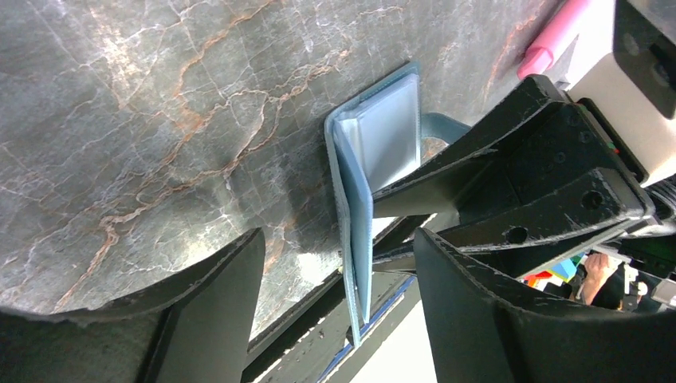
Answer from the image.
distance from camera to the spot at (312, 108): 0.175 meters
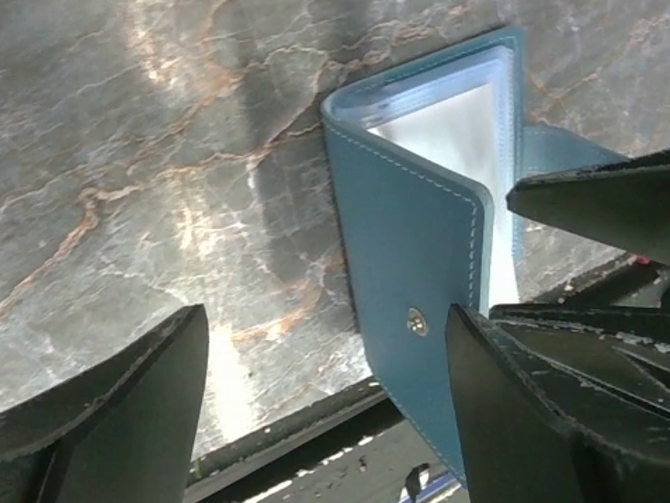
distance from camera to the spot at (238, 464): 0.244 meters
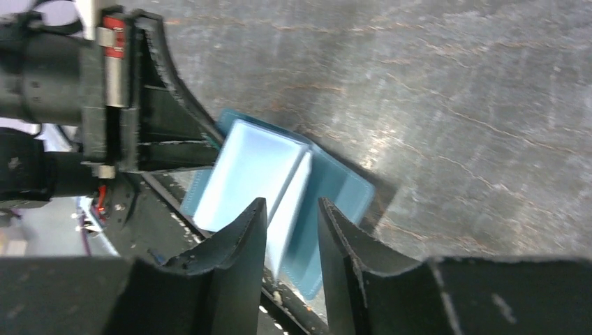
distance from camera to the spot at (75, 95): 0.175 meters
